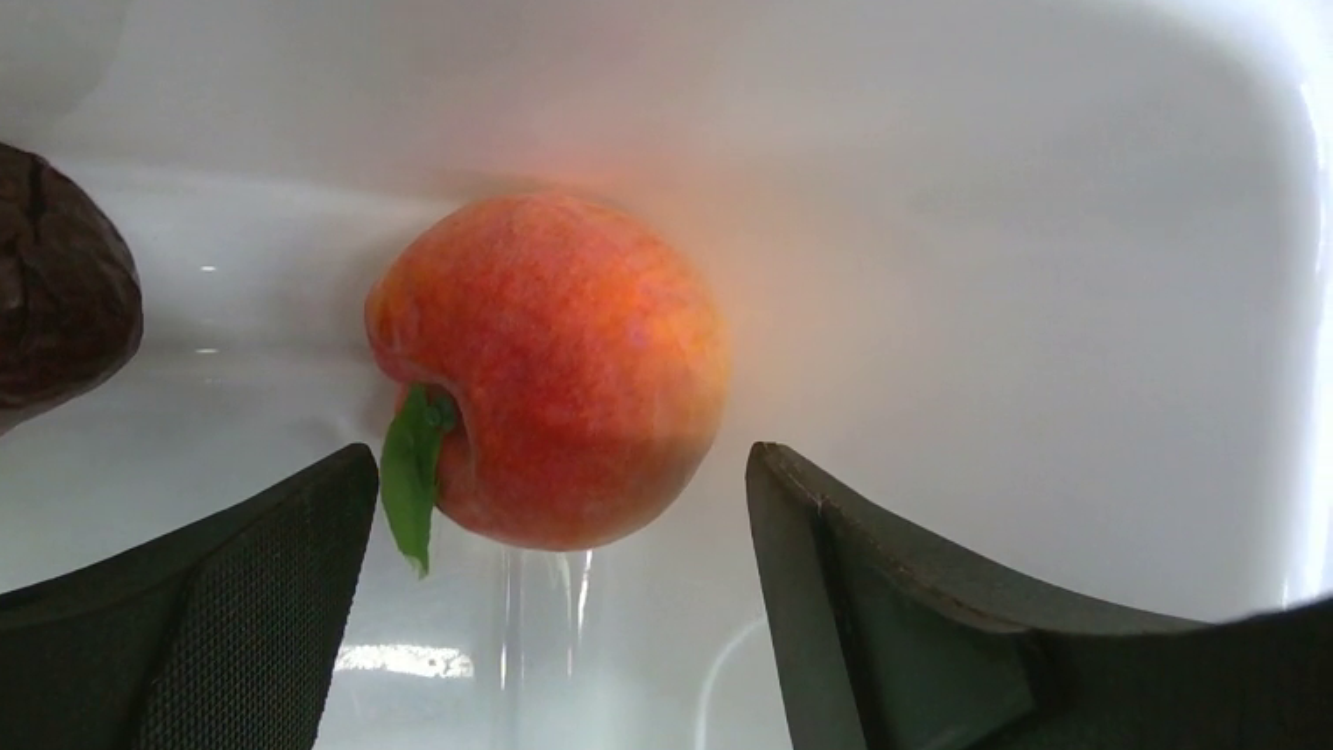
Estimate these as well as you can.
<question>Determine the physical width of the peach-coloured fruit at 545,325.</question>
<answer>Approx. 0.065 m</answer>
<question>What distance separates the green leaf at 423,424 from the camera?</question>
<answer>Approx. 0.148 m</answer>
